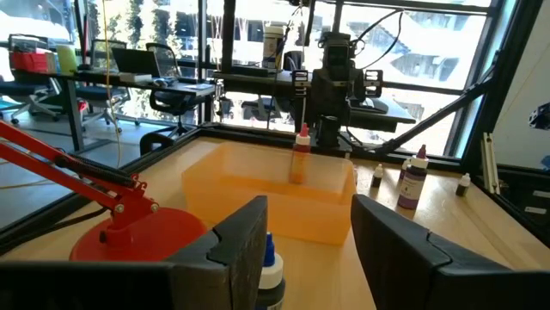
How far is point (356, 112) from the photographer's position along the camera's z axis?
104.4 centimetres

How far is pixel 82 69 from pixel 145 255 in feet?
8.110

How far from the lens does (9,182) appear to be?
2.088 m

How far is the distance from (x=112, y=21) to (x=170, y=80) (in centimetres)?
187.5

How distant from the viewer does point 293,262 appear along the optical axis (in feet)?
1.138

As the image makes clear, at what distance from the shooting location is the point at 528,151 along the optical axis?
2927 millimetres

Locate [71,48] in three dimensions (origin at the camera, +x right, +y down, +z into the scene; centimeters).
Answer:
(-155.1, -82.3, 207.5)

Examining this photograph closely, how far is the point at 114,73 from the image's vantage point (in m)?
2.092

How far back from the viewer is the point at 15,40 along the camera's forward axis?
2.660 metres

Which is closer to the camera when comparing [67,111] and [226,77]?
[226,77]

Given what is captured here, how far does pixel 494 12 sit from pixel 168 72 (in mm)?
3504

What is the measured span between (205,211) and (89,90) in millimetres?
3429

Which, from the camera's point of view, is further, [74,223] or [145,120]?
[145,120]

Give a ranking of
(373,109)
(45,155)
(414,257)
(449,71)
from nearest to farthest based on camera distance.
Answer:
(414,257), (45,155), (373,109), (449,71)

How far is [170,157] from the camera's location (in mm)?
628

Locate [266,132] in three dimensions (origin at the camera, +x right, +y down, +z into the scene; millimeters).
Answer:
(-33, -79, 854)

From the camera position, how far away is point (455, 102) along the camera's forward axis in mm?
697
